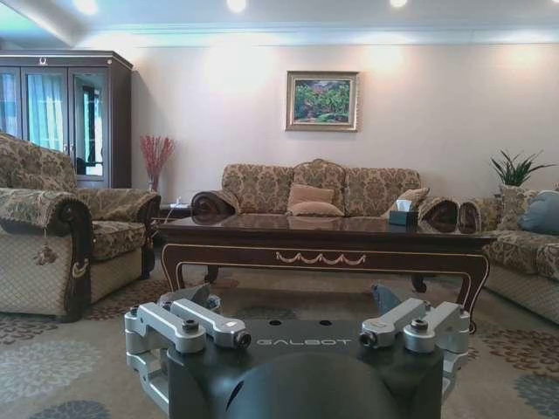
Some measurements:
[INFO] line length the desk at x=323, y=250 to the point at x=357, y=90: 8.5 ft
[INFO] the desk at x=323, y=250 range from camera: 5.7 ft
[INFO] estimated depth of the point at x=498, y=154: 12.0 ft
